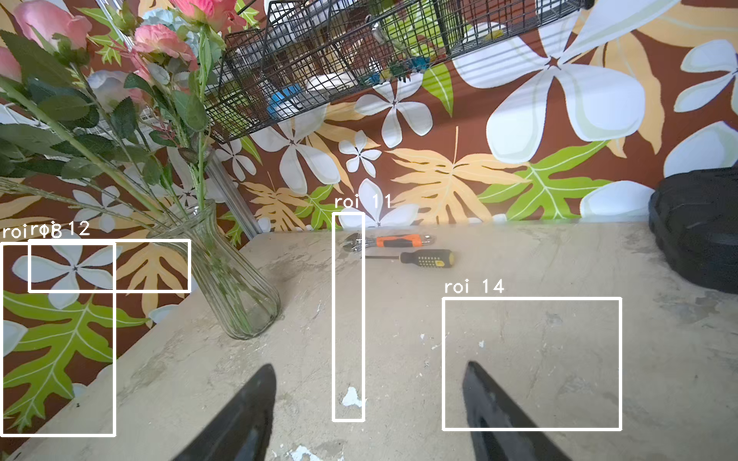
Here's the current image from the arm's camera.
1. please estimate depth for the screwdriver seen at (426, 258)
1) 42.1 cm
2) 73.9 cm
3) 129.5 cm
1)
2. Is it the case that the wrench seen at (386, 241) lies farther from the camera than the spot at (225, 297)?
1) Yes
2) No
1)
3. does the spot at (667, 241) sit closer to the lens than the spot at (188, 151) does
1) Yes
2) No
1)
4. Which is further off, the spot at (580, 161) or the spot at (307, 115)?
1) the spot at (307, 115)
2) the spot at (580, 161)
1)
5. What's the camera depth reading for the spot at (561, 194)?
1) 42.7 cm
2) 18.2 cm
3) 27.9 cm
1)
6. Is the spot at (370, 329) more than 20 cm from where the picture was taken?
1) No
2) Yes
2)
